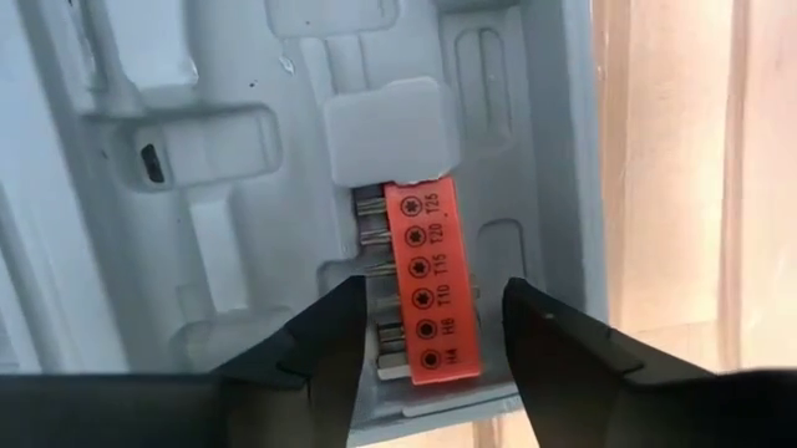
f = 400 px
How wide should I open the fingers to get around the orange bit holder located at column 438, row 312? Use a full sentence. The orange bit holder located at column 438, row 312 measures 1.8 cm across.
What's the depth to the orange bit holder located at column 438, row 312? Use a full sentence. The orange bit holder located at column 438, row 312 is at a depth of 10.0 cm.
